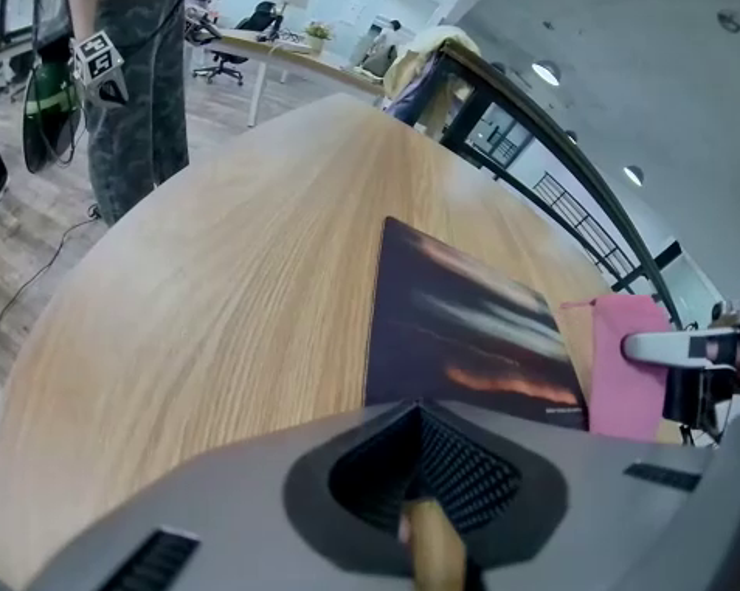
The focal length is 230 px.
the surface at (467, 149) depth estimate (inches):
24
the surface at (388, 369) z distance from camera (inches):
5
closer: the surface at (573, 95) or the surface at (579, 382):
surface at (579, 382)
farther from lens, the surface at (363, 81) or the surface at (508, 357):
surface at (363, 81)
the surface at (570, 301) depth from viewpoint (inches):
11
